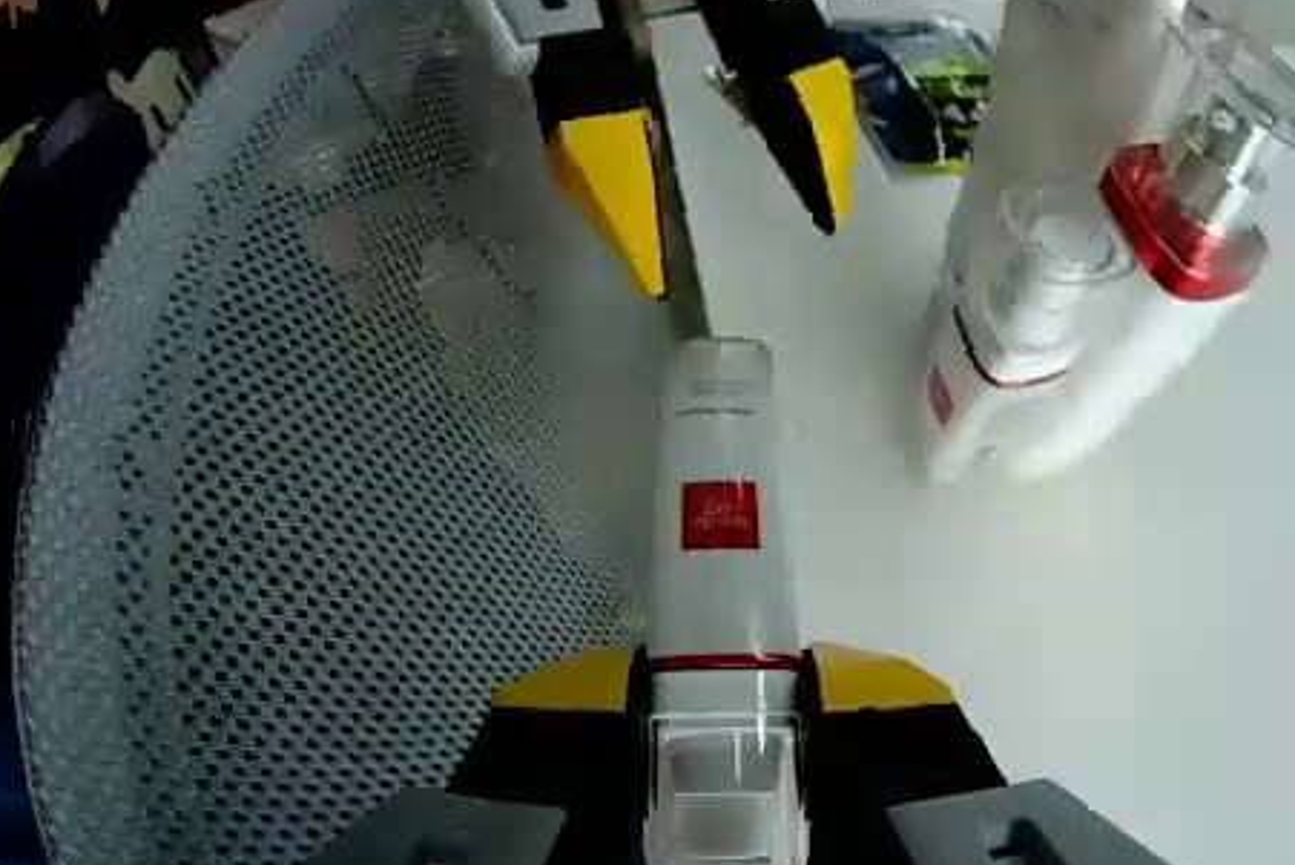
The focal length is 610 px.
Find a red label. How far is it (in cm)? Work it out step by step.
Location: (716, 510)
Edges: (684, 517), (756, 517)
Apparent span = 756 - 684 = 72 px
Actual span ≈ 1.4 cm
Depth = focal length * actual span / apparent span = 610 * 1.4 / 72 = 11.9 cm
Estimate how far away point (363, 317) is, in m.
0.145
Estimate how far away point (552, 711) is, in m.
0.082
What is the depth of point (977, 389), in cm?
14.3
